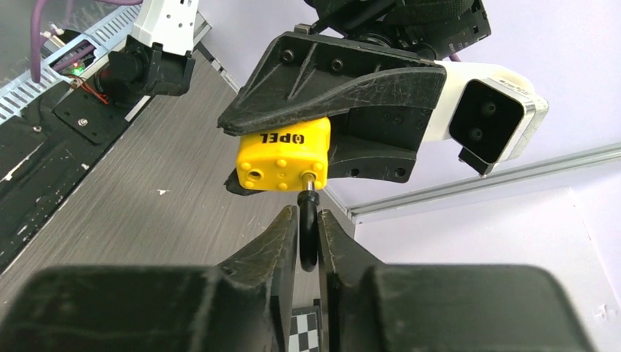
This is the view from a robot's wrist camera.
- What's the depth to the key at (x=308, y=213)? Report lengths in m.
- From the viewpoint of this photo, the key at (x=308, y=213) is 0.136 m away.
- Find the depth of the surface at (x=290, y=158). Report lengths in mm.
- In camera coordinates, the surface at (x=290, y=158) has a depth of 148 mm.
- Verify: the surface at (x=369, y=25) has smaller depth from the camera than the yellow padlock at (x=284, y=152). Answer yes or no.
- no
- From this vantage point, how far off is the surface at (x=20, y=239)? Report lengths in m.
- The camera sees the surface at (x=20, y=239) at a depth of 0.361 m.
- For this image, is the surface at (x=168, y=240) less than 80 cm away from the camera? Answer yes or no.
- yes
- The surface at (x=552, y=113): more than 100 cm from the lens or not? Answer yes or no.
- no
